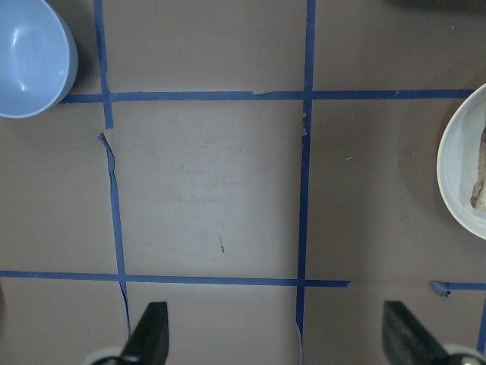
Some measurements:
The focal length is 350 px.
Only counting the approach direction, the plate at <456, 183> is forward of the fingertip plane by 25.9 cm.
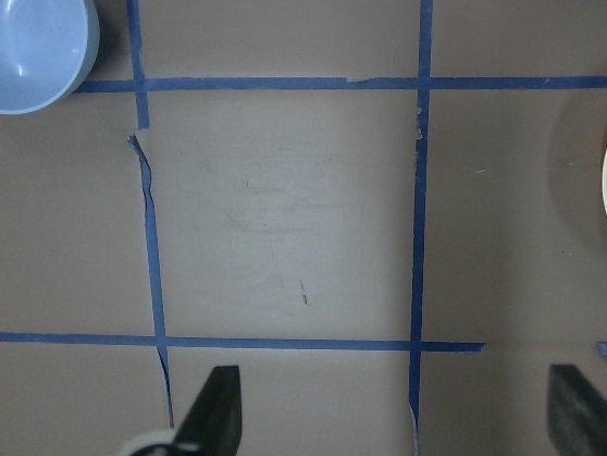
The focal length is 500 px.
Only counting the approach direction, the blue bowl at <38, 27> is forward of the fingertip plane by 27.2 cm.
